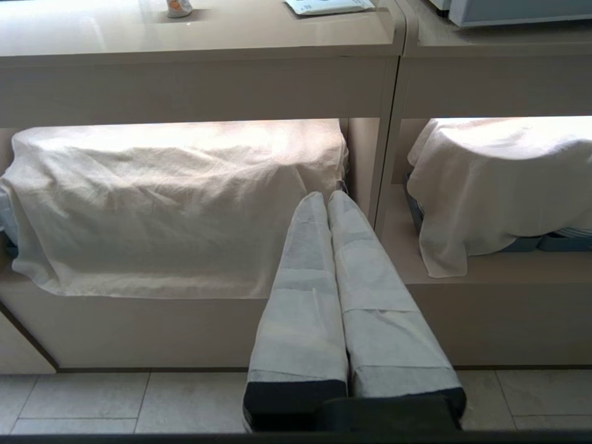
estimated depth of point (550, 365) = 111 cm
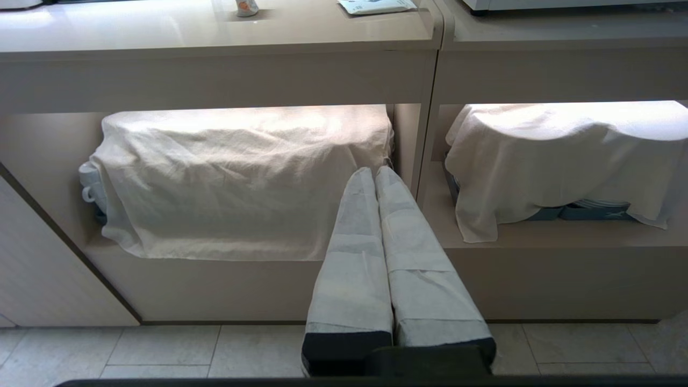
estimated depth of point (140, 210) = 87 cm
